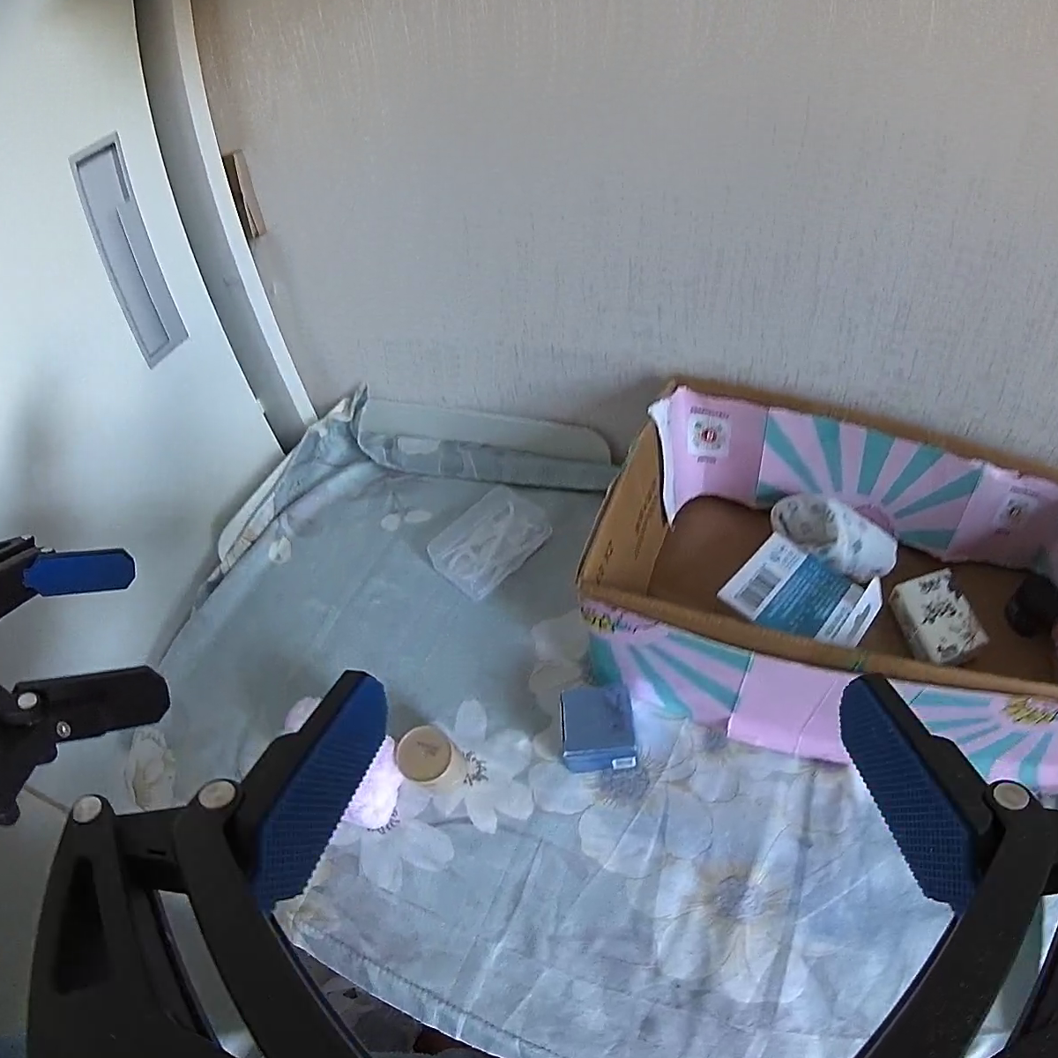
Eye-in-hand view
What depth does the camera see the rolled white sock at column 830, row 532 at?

Around 32.0 centimetres.

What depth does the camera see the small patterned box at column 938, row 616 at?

Around 29.7 centimetres.

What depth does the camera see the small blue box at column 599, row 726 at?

Around 26.8 centimetres.

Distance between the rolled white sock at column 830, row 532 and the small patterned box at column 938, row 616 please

Around 9.2 centimetres.

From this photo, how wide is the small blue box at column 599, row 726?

Around 3.8 centimetres.

